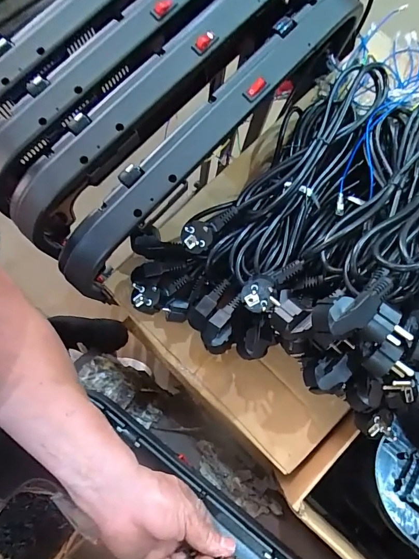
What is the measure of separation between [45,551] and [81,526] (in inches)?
5.35

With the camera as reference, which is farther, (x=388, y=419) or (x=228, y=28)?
(x=228, y=28)

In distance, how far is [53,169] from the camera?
0.412m

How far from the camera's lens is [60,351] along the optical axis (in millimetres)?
413

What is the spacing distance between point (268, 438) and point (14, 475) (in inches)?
12.82

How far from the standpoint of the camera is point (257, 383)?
18.18 inches

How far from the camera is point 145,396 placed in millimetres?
550

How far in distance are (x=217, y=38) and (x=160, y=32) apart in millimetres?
70

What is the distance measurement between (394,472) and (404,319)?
0.196 meters

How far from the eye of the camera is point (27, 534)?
0.642 meters

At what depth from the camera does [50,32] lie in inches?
17.13

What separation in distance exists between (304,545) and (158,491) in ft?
0.831

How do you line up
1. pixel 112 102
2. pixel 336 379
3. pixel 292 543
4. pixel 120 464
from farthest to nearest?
pixel 292 543, pixel 112 102, pixel 120 464, pixel 336 379

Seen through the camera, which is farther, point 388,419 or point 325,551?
point 325,551

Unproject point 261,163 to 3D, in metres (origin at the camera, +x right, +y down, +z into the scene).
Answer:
(0.072, -0.158, 0.527)

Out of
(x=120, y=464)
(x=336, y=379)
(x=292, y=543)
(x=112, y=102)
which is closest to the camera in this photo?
(x=336, y=379)

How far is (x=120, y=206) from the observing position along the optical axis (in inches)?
15.39

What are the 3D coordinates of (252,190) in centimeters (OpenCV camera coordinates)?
(5.1, -10.3, 44.6)

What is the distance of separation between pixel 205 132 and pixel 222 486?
436 mm

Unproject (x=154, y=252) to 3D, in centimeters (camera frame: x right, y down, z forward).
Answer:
(-6.6, -3.1, 46.2)

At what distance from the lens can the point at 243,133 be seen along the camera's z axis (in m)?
0.687

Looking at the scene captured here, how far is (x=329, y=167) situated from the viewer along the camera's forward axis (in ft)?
1.468

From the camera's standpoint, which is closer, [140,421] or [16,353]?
[16,353]
